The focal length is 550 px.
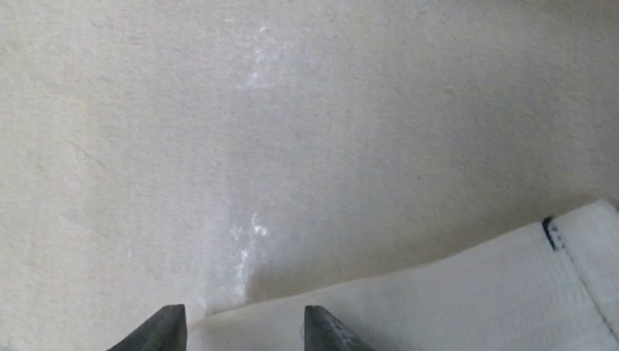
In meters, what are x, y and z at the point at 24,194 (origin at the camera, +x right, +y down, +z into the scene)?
(-0.109, 0.007, 0.199)

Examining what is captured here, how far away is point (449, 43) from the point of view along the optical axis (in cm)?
16.3

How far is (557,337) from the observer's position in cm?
14.0

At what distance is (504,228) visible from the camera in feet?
0.519

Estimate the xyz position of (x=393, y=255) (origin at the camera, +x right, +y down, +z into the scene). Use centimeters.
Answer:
(2.4, 2.4, 16.5)

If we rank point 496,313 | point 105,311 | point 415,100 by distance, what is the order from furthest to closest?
point 105,311 → point 415,100 → point 496,313

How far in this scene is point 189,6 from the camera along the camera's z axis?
18.4cm

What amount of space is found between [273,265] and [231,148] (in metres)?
0.040

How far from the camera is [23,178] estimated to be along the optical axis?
0.655ft

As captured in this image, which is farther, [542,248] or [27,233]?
[27,233]

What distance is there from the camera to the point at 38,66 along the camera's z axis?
19.9 centimetres

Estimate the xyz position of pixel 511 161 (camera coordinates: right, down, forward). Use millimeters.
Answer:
(55, -4, 158)

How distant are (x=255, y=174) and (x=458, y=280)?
2.72 inches

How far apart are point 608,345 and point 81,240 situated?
6.45 inches

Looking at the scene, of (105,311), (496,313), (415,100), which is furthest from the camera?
(105,311)

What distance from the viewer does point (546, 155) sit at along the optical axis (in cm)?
15.6

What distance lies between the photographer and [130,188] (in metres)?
0.188

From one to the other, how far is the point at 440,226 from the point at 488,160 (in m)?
0.023

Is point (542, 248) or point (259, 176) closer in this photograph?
point (542, 248)

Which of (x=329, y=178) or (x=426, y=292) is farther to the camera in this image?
(x=329, y=178)

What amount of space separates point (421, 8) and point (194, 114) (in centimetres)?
7.8

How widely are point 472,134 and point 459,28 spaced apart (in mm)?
31

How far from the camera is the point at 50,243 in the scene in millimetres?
196
